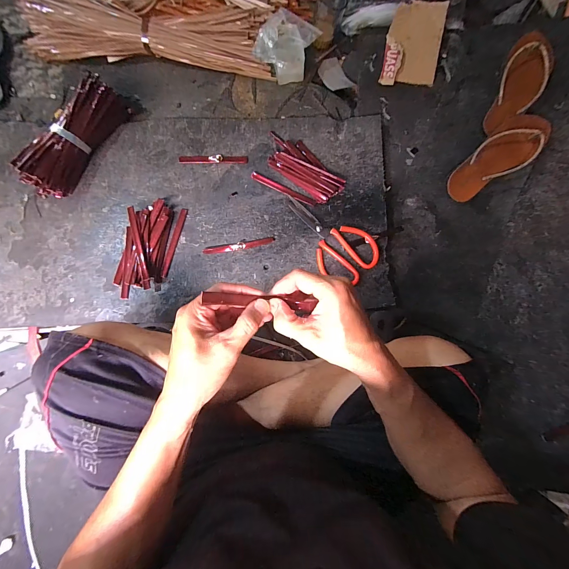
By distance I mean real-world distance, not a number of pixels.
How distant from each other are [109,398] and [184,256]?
0.955 ft

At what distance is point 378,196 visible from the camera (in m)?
0.561

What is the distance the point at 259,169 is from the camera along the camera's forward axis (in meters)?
0.575

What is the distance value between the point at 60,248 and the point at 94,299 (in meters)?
0.132

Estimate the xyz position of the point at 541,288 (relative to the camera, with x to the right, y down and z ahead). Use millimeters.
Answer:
(525, 9, 560)

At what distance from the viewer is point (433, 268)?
1.922 feet

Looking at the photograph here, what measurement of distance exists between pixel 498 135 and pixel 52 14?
958 mm

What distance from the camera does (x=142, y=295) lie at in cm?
54.5

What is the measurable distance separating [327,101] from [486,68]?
35.2 centimetres

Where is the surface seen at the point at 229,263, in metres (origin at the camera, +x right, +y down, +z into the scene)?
(-0.113, -0.043, 0.558)

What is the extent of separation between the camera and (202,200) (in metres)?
0.571

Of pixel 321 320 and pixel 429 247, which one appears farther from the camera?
pixel 429 247

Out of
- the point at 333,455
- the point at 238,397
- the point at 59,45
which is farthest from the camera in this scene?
the point at 59,45

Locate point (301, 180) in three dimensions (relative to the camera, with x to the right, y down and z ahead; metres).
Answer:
(0.036, -0.214, 0.564)

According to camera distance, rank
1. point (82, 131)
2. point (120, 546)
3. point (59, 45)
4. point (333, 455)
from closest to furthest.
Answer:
1. point (120, 546)
2. point (333, 455)
3. point (82, 131)
4. point (59, 45)

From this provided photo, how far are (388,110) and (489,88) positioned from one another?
8.45 inches

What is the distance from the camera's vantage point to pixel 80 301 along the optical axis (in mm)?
545

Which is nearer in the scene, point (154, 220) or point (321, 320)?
point (321, 320)

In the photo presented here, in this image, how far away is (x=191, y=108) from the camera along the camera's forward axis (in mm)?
596

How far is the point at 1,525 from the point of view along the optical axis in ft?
1.590

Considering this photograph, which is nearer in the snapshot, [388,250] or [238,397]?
[238,397]

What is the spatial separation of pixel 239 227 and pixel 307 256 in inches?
6.05

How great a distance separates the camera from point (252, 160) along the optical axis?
57.7 cm
